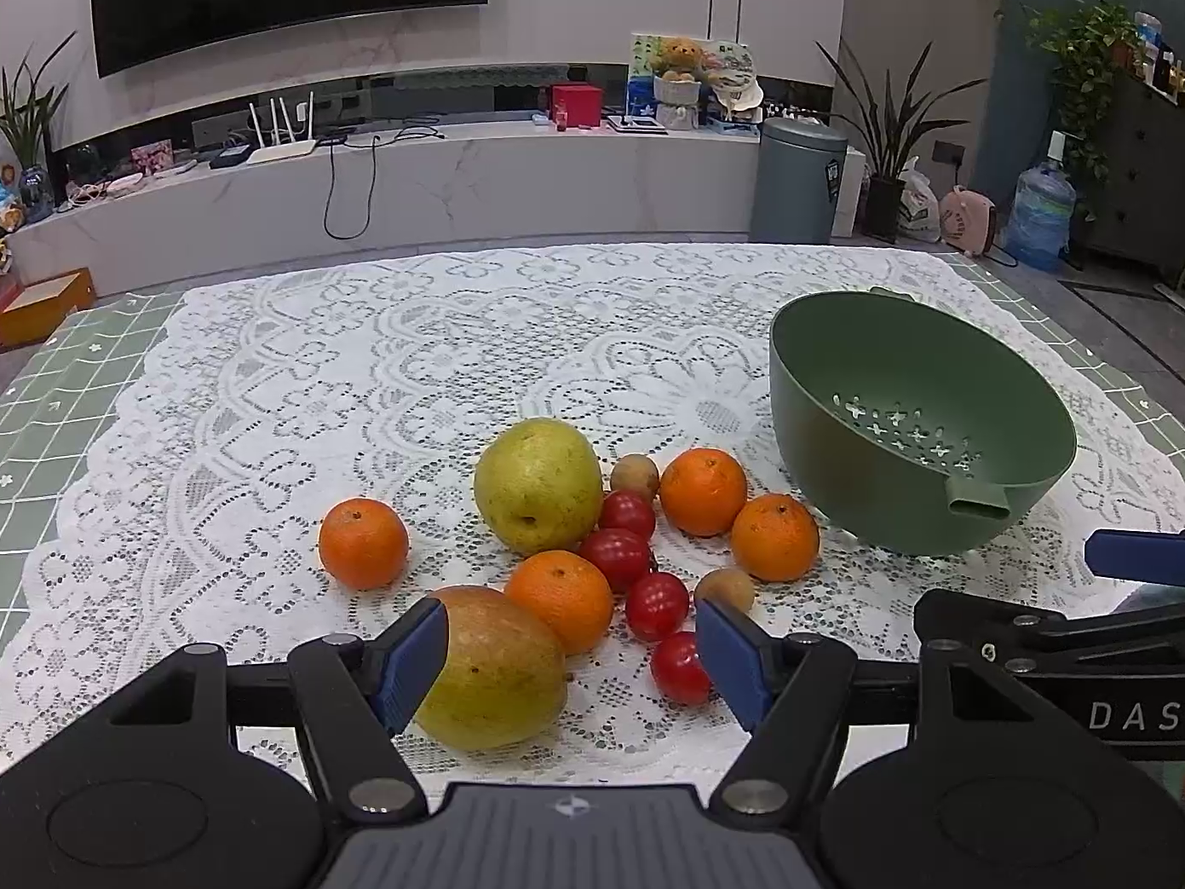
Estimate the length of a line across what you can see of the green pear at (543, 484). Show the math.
Actual span ~ 5.9 cm
Edges: (475, 496), (601, 474)
Apparent span = sqrt((601 - 475)**2 + (496 - 474)**2) = 128 px
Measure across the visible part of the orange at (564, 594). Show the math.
Actual span ~ 4.6 cm
Edges: (526, 559), (605, 632)
Apparent span = sqrt((605 - 526)**2 + (632 - 559)**2) = 108 px
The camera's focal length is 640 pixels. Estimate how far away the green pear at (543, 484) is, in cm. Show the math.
Distance from the camera = focal length * actual span / apparent span = 640 * 5.9 / 128 = 29.5 cm
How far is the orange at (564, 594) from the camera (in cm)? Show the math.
Distance from the camera = focal length * actual span / apparent span = 640 * 4.6 / 108 = 27.3 cm
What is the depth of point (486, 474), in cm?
29.3
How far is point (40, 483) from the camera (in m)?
0.342
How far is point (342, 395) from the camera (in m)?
0.425
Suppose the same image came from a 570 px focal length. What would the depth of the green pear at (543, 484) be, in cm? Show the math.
Distance from the camera = focal length * actual span / apparent span = 570 * 5.9 / 128 = 26.3 cm
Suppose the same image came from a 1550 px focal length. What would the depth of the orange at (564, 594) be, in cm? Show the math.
Distance from the camera = focal length * actual span / apparent span = 1550 * 4.6 / 108 = 66.0 cm
